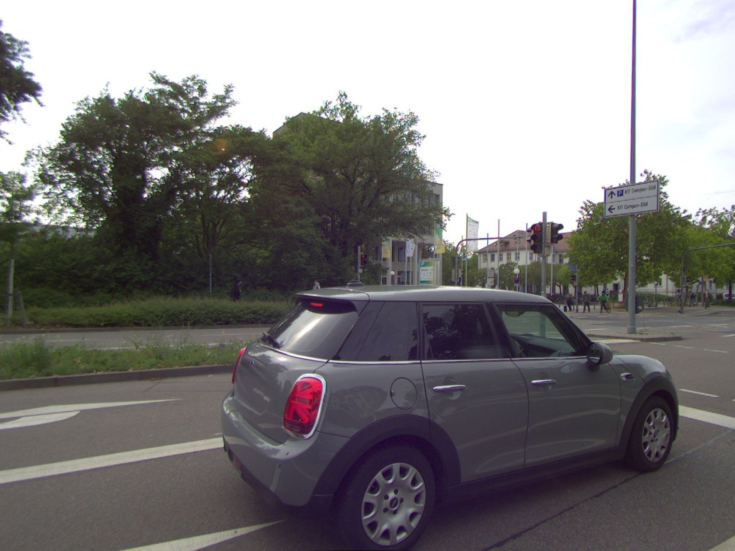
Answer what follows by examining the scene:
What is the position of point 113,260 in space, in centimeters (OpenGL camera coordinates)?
(-1263, 73, -2240)

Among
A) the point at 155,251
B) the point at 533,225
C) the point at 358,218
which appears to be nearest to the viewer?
the point at 533,225

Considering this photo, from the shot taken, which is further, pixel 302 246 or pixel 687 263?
pixel 687 263

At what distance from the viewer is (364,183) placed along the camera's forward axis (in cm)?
3454

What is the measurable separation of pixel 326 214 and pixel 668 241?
106 feet

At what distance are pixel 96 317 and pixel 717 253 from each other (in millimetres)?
61160

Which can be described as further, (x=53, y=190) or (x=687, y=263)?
(x=687, y=263)

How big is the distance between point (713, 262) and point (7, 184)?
200 ft

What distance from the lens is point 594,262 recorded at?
42299mm

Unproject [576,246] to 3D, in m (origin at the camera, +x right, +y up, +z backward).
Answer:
(20.16, 2.70, -43.67)

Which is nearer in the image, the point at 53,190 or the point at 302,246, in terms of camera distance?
the point at 53,190

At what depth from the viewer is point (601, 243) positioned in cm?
4118

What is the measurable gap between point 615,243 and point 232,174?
35.8 meters

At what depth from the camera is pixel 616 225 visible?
42384 millimetres

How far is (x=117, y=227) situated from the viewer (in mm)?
21891

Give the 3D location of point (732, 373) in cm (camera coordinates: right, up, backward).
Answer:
(611, -159, -758)

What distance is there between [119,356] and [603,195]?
15080mm

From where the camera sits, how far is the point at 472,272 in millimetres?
75848

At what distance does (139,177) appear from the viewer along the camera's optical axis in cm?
2521

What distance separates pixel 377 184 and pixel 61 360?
31.3 meters

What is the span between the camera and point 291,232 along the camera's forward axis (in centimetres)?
2565

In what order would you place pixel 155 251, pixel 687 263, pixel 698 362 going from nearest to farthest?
pixel 698 362
pixel 155 251
pixel 687 263

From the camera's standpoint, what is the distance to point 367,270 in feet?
114
